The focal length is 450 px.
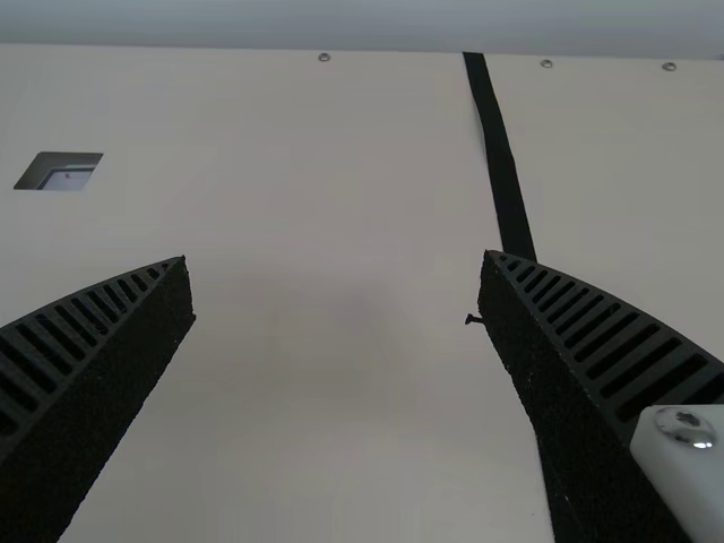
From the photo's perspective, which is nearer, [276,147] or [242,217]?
[242,217]

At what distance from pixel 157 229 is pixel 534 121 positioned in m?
0.364

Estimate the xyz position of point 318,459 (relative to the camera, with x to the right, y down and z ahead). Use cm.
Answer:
(-2.5, 10.8, 25.3)

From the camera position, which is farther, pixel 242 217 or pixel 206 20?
pixel 206 20

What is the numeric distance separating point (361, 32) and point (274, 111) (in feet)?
0.604

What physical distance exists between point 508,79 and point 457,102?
2.90 inches

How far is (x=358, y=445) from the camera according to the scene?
0.845 feet

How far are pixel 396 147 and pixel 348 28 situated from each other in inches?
8.88

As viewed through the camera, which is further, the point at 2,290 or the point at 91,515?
the point at 2,290

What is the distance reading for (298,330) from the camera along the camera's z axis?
302 mm

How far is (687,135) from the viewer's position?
1.406 ft

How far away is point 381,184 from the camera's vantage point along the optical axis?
38.5cm

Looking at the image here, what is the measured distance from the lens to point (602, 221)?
1.185 ft

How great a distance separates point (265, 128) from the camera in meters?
0.433

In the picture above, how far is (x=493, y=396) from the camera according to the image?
27.4cm

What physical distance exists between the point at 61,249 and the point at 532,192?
385 mm

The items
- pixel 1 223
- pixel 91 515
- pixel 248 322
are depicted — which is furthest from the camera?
pixel 1 223

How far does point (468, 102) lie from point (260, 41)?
28.1 cm

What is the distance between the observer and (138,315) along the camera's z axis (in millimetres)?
95

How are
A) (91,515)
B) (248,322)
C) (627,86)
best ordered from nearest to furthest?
1. (91,515)
2. (248,322)
3. (627,86)

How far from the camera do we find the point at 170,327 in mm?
109

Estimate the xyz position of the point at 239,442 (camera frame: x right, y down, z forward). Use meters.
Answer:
(-0.072, 0.100, 0.258)

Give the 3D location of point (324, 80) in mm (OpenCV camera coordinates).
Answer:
(-42, -207, 482)
